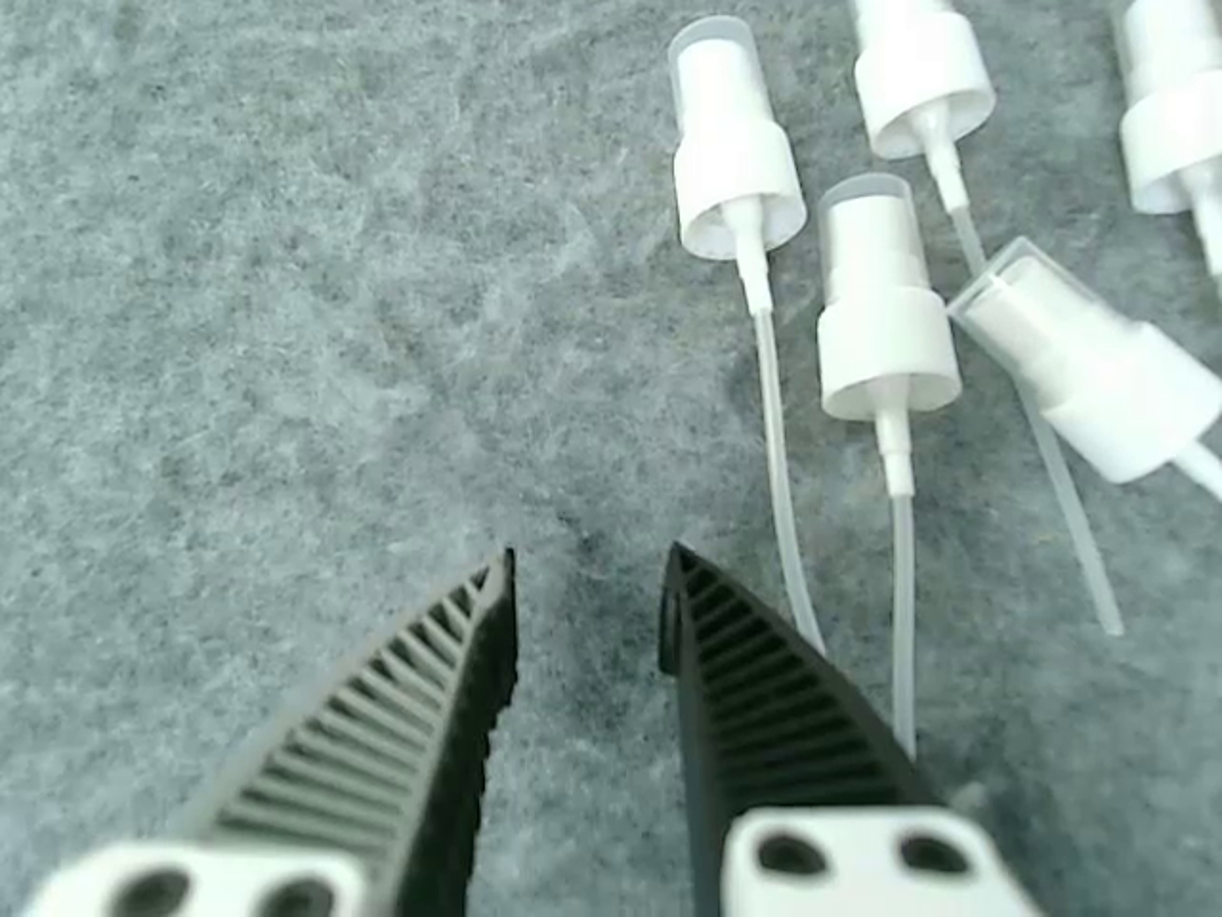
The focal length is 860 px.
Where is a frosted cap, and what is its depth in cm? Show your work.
Pixel: (867, 214)
Opposite edges: (822, 242), (916, 226)
Apparent size = sqrt((916 - 822)^2 + (242 - 226)^2) = 95 px
Real size ≈ 1.6 cm
Distance from the camera = focal length * real size / apparent size = 860 * 1.6 / 95 = 14.5 cm
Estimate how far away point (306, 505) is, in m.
0.15
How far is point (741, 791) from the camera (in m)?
0.09
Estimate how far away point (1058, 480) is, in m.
0.14
